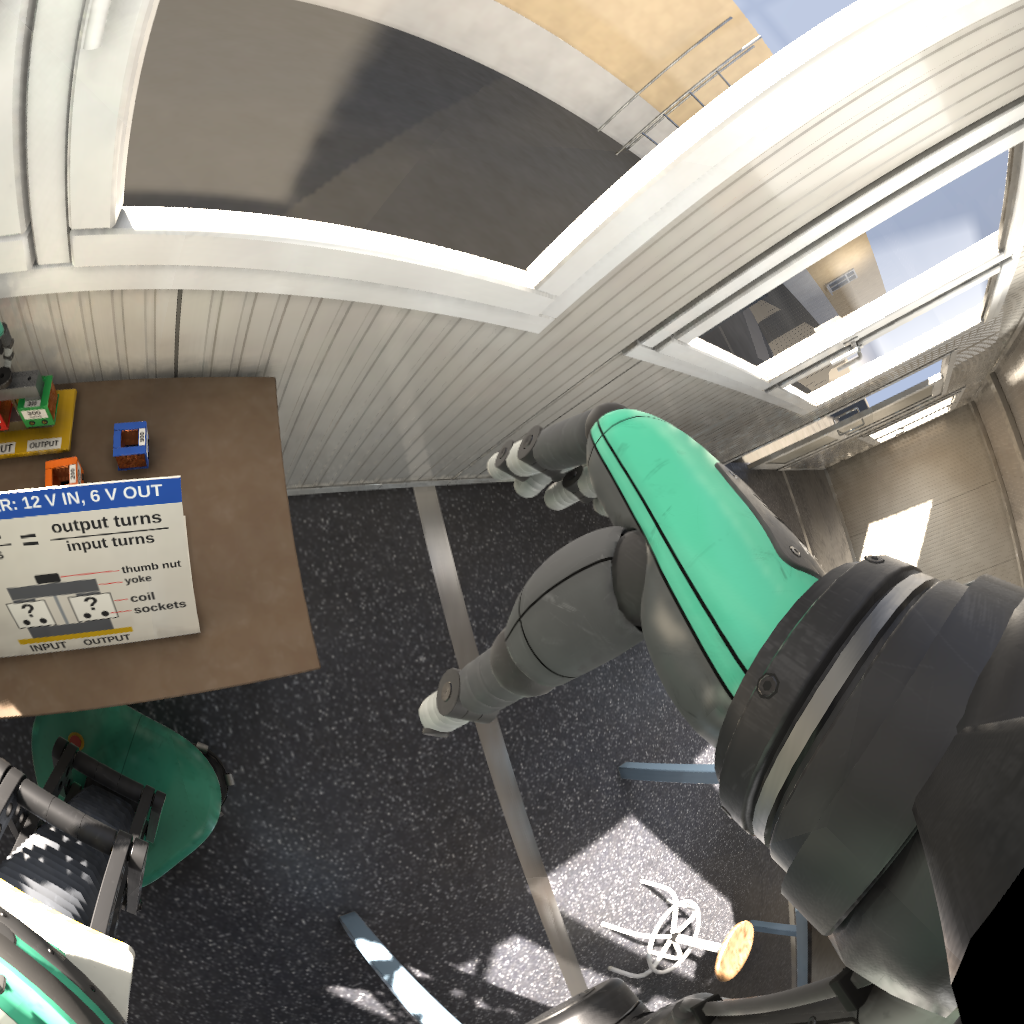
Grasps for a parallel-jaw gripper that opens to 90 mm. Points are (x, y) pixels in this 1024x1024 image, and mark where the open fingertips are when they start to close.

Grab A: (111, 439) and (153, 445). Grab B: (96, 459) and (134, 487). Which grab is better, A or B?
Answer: A

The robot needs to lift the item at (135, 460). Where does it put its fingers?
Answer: [[110, 448], [152, 445]]

